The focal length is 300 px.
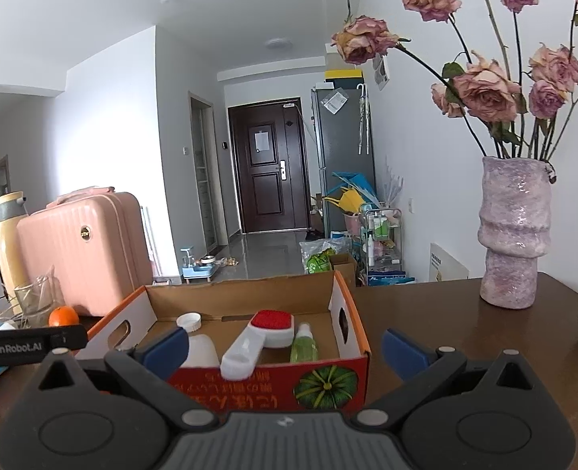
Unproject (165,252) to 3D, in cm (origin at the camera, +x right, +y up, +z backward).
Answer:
(-122.5, -15.4, -278.0)

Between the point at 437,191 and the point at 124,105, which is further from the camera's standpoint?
the point at 124,105

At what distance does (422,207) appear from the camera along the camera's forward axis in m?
1.498

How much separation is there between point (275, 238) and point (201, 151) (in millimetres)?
1667

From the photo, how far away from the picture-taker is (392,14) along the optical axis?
136.1 centimetres

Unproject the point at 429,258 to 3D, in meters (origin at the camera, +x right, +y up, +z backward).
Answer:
(0.723, -0.108, -1.418)

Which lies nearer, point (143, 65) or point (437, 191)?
point (437, 191)

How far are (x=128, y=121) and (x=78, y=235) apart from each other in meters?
2.646

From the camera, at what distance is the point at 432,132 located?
122.3cm

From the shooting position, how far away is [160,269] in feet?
9.296

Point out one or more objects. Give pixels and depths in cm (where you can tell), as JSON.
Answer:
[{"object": "white cap", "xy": [189, 321]}, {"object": "translucent white container", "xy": [201, 351], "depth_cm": 30.8}, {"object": "green bottle", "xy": [305, 344], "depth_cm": 32.4}]

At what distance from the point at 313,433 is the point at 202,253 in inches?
140.36

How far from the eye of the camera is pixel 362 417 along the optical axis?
0.053 m

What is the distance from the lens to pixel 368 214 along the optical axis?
6.285 ft

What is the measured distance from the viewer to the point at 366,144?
2.801 metres

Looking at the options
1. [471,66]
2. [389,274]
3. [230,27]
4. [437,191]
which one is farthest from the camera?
[230,27]

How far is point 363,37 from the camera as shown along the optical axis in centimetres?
26.9

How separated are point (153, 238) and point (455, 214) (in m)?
2.633
